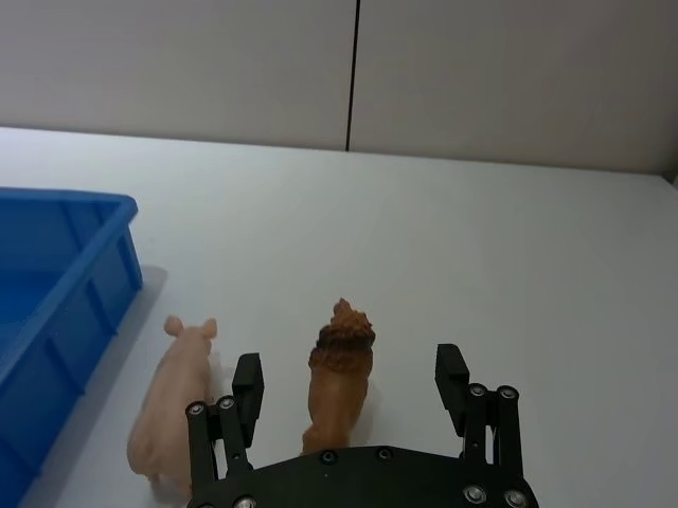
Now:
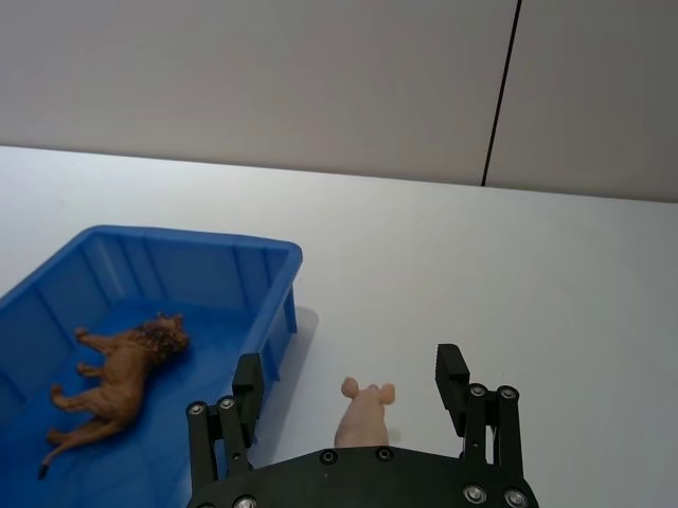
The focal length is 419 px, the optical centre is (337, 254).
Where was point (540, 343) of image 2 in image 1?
[379, 283]
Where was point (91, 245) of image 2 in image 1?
out of view
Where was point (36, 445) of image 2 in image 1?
out of view
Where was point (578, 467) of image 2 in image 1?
[396, 381]
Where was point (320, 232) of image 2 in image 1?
[179, 195]
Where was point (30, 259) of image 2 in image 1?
out of view
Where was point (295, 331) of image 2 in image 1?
[139, 288]
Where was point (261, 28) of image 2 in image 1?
out of view
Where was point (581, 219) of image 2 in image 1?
[429, 177]
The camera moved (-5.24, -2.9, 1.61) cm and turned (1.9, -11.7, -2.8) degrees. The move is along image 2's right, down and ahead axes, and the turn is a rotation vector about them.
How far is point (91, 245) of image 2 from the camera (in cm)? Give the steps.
In image 1: out of view, so can't triangulate
Depth ≈ 32.2 cm
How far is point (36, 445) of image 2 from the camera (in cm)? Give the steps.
In image 1: out of view, so can't triangulate
Depth ≈ 25.6 cm
